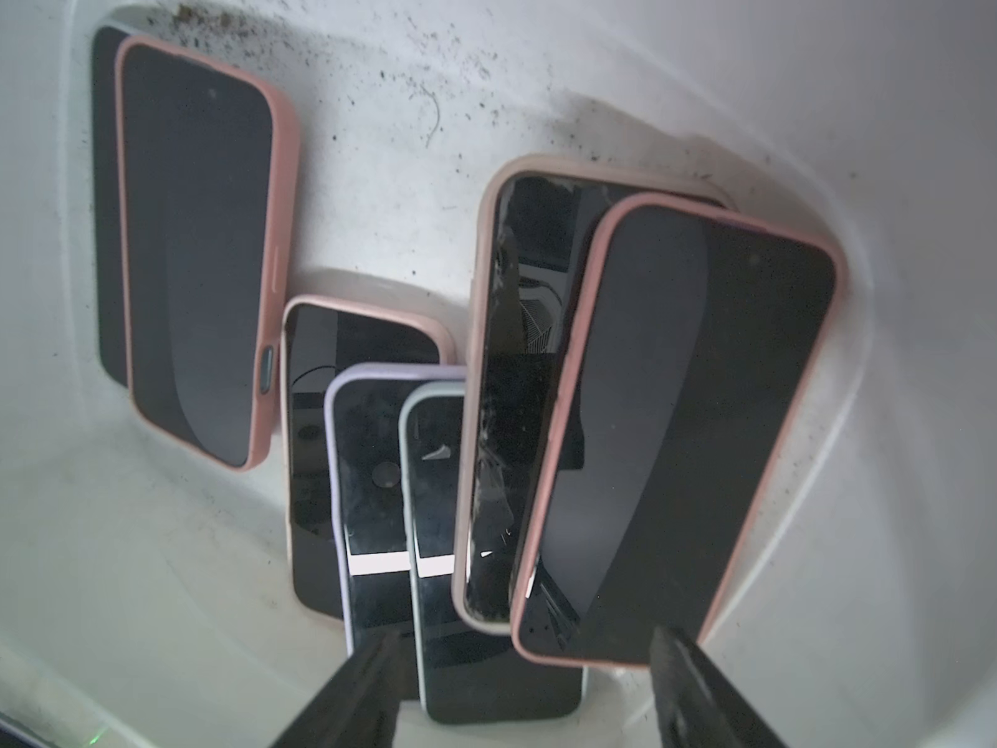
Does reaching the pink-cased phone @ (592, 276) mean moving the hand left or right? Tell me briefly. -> With respect to the fingers, the pink-cased phone @ (592, 276) is located on the right.
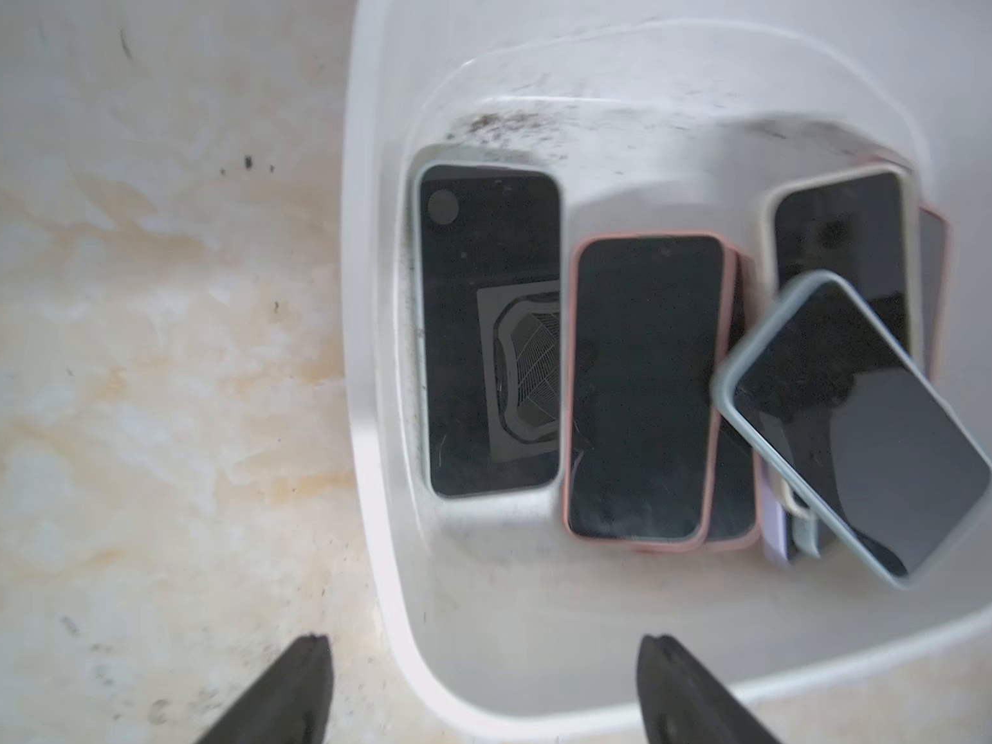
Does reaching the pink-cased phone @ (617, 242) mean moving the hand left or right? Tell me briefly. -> With respect to the fingers, the pink-cased phone @ (617, 242) is located on the right.
